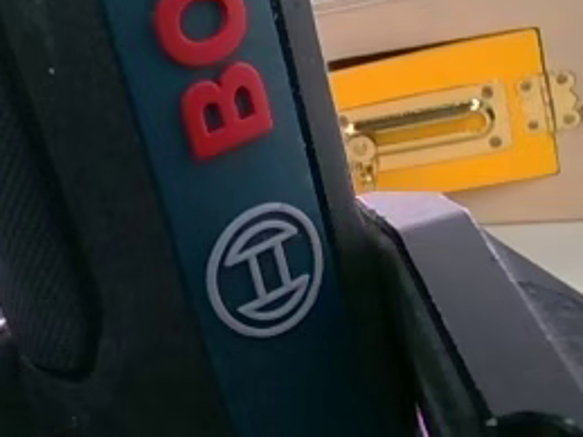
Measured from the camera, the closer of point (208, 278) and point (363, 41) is point (208, 278).
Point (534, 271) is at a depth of eight centimetres.
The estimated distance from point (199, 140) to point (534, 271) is three centimetres.
